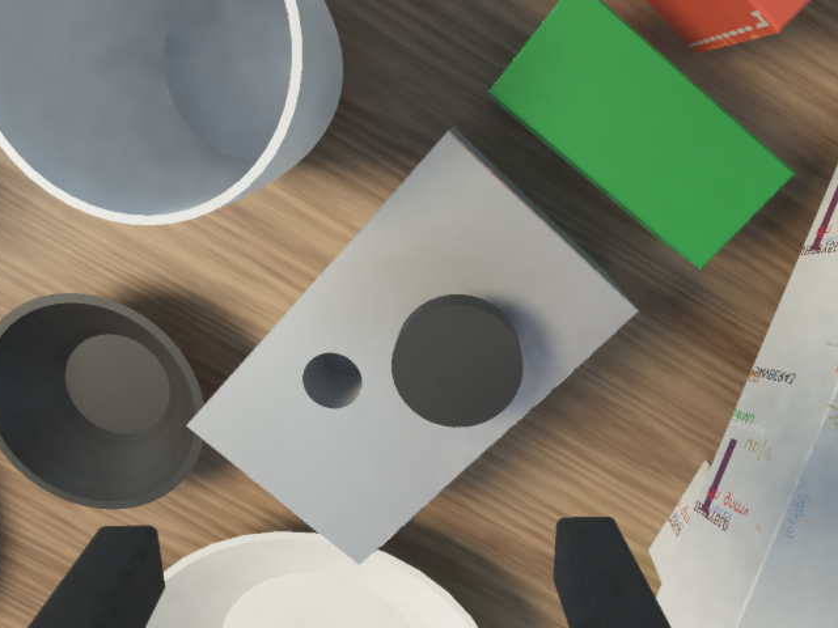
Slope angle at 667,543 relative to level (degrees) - 90 deg
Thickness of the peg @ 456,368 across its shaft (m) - 0.035 meters
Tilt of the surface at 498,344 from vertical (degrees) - 90 deg
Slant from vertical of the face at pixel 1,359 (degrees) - 39 deg
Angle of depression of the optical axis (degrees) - 72 deg
